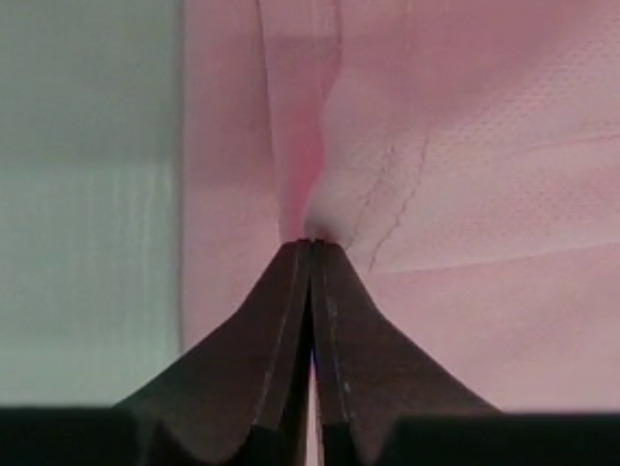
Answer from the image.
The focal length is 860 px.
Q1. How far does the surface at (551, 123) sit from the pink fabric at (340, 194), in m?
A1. 0.044 m

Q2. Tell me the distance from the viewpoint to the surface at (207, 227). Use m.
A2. 0.177 m

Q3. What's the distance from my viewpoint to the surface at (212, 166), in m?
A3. 0.170 m

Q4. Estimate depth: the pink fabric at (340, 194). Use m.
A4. 0.167 m

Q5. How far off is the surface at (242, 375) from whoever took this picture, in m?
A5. 0.088 m

